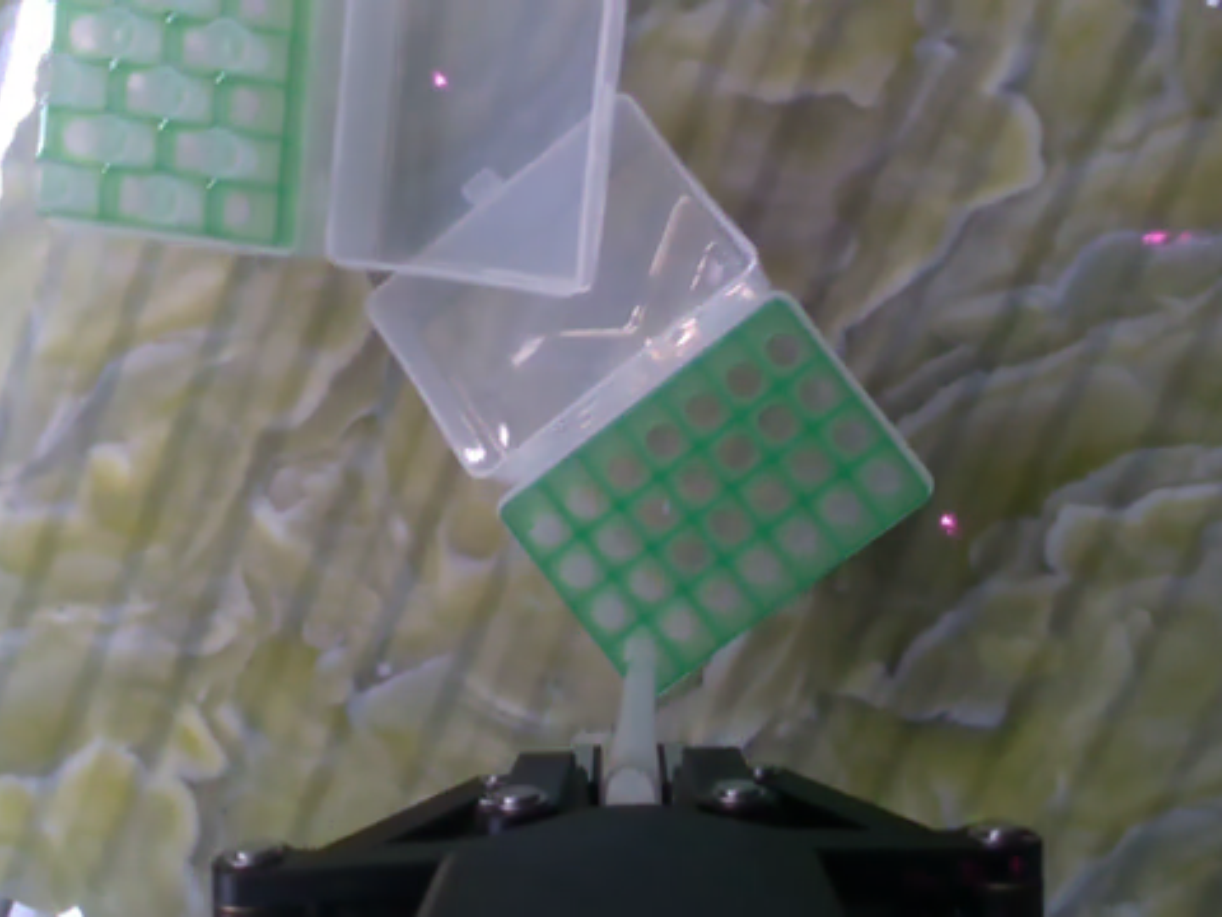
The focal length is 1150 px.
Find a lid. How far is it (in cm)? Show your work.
Pixel: (530, 368)
Edges: (431, 407), (702, 192)
Size in pixels = √((702 - 431)² + (407 - 192)²) = 346 px
True size ≈ 13.8 cm
Distance = focal length · true size / size in pixels = 1150 · 13.8 / 346 = 45.9 cm
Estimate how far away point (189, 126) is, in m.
0.370
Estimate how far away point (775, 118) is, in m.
0.491
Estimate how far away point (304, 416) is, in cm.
51.8
